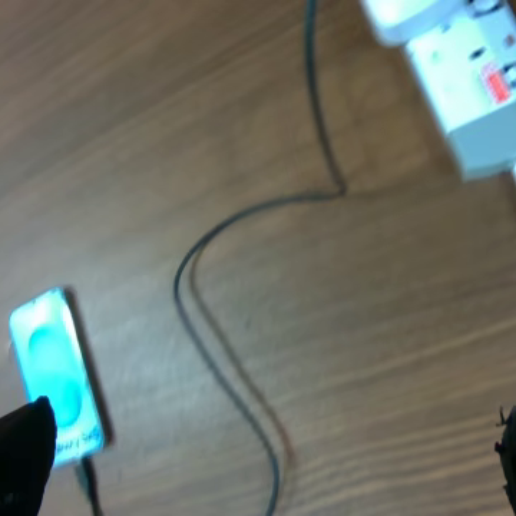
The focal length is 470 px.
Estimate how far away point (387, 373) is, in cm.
31.9
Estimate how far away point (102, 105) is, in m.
0.430
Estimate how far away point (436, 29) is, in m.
0.305
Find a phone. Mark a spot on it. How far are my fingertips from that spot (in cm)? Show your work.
Where the fingertips would meet: pixel (278, 427), depth ~ 9.5 cm
Phone: pixel (49, 350), depth ~ 40.9 cm
Ahead = object depth - fingertip depth = 40.9 - 9.5 = 31.4 cm
Right of the fingertips ~ -20.3 cm
Down from the fingertips ~ 4.8 cm
Distance = sqrt(ahead**2 + right**2 + down**2) = sqrt(31.4**2 + (-20.3)**2 + 4.8**2) = 37.7 cm
